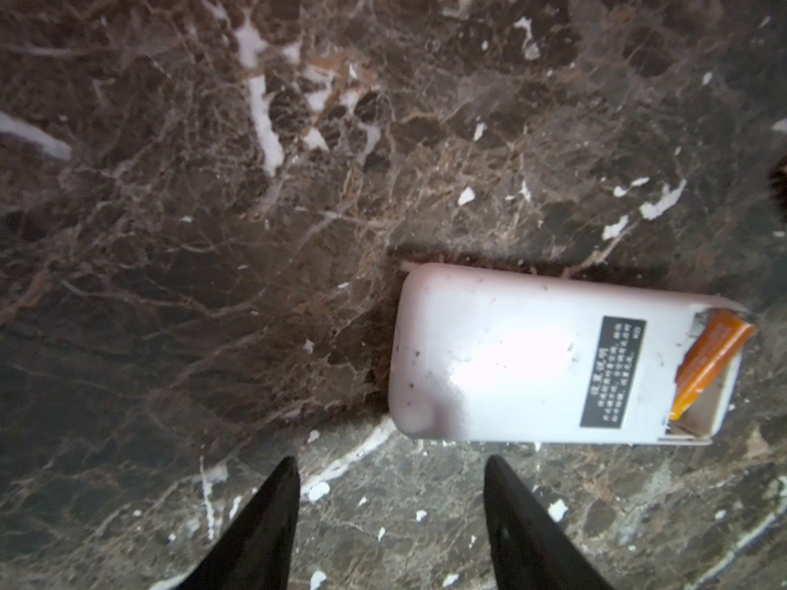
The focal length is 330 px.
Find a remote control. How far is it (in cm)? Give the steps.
Pixel: (515, 358)
Edges: (561, 443), (580, 281)
Apparent size = sqrt((580 - 561)**2 + (443 - 281)**2) = 163 px
Physical size ~ 5.3 cm
Depth = focal length * physical size / apparent size = 330 * 5.3 / 163 = 10.7 cm
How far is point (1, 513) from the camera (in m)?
0.104
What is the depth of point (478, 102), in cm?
10.9
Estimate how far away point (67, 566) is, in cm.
11.0
